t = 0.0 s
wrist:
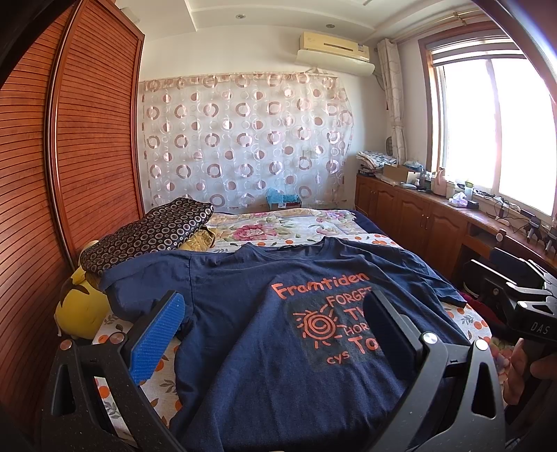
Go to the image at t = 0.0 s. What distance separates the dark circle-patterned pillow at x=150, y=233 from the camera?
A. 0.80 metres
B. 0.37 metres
B.
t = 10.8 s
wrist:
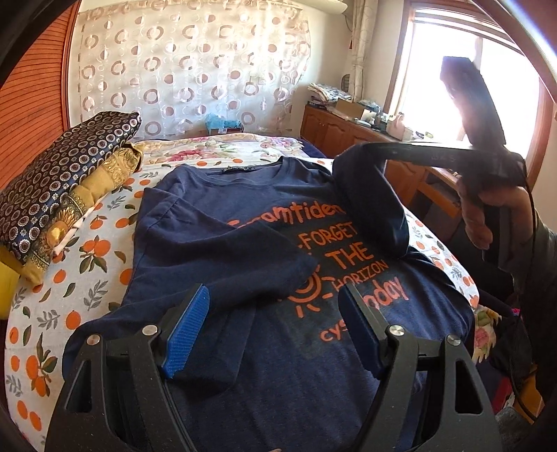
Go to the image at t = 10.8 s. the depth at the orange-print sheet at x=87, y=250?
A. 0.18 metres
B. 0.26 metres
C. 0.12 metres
A.
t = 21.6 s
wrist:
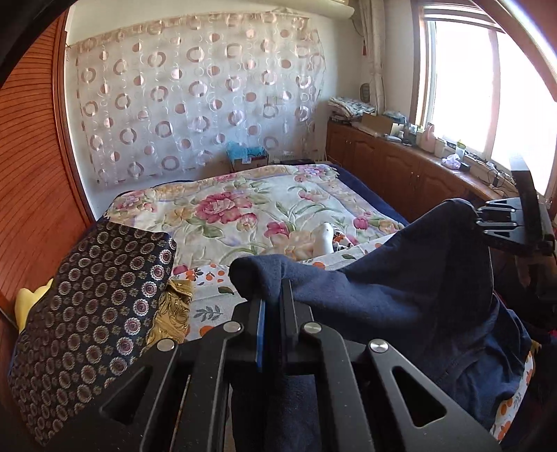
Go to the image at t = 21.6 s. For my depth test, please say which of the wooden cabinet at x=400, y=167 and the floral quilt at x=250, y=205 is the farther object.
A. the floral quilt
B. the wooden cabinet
B.
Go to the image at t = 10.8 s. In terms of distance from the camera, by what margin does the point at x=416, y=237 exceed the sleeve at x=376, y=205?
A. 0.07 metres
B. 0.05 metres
A.
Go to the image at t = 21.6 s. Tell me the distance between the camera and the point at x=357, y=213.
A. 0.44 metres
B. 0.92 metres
B.
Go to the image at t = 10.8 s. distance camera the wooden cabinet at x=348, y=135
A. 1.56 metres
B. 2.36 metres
A.
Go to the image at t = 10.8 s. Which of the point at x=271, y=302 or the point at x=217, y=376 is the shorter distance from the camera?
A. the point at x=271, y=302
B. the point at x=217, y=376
B.
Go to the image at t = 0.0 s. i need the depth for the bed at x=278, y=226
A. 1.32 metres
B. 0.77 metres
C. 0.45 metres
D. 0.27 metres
A.
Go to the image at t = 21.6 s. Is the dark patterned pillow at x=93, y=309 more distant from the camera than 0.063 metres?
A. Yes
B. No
A.
